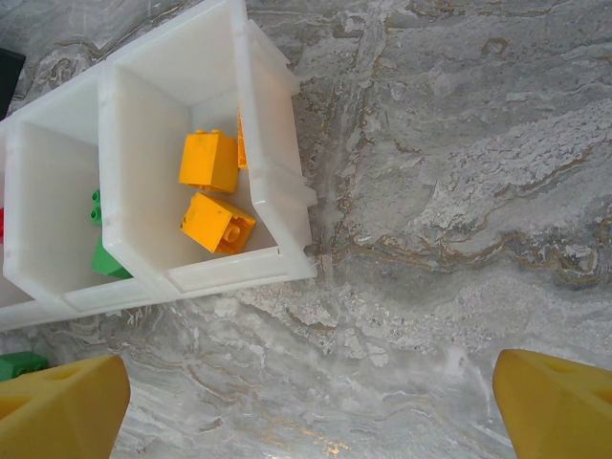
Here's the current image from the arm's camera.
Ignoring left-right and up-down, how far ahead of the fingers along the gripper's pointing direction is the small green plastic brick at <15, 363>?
0.202 m
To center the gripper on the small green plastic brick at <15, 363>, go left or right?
Left
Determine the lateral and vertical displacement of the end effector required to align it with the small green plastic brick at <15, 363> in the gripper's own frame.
Left: 0.284 m, down: 0.200 m
